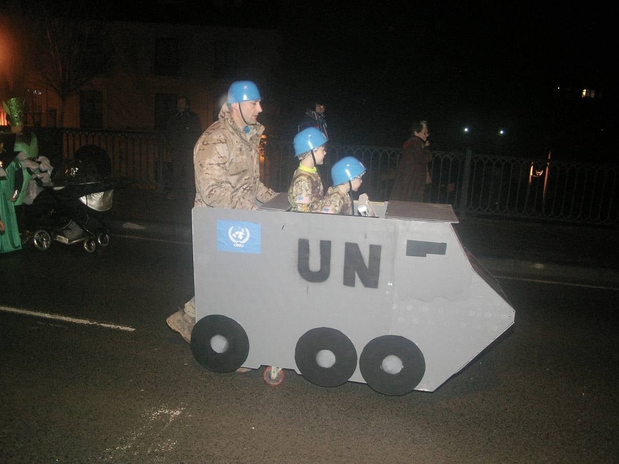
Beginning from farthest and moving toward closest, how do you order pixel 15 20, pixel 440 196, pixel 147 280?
pixel 15 20, pixel 440 196, pixel 147 280

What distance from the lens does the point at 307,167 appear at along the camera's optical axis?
4.48m

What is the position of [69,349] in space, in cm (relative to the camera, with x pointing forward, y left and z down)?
(496, 204, 100)

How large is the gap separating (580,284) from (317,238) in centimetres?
538

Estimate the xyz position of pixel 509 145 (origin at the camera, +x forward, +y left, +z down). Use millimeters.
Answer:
(31633, -10683, -4637)

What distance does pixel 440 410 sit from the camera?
422cm

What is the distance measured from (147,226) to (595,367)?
732 cm

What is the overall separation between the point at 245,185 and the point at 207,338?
1233mm

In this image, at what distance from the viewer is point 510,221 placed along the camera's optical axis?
1149 cm

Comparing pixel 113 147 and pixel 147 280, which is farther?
pixel 113 147

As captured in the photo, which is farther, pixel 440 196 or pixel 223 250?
pixel 440 196

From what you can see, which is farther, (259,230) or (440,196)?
(440,196)

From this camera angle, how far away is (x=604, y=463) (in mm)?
3585

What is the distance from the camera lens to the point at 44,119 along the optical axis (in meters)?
33.4

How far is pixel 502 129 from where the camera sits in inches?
1321

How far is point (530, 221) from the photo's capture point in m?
11.9

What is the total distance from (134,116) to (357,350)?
1310 inches

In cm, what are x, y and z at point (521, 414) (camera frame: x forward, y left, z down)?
(418, -149, 129)

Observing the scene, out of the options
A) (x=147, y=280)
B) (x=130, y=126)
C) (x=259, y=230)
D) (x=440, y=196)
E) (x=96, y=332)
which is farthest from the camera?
(x=130, y=126)

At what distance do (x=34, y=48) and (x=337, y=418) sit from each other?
26.6 meters

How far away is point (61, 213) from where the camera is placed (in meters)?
8.23

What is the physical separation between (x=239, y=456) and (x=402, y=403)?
1348mm

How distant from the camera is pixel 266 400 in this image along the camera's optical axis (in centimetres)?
423
